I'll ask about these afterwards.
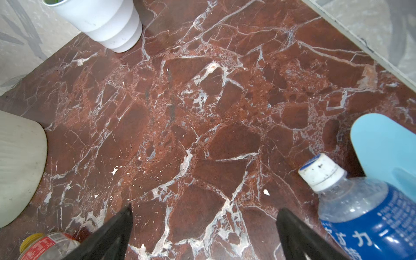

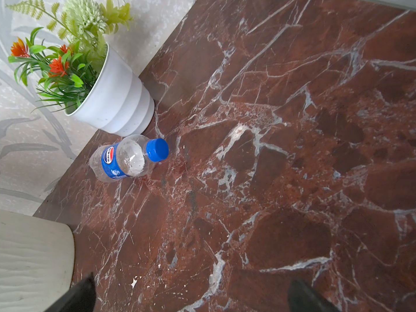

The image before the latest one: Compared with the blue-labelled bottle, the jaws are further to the left in the image.
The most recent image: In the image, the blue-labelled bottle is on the left.
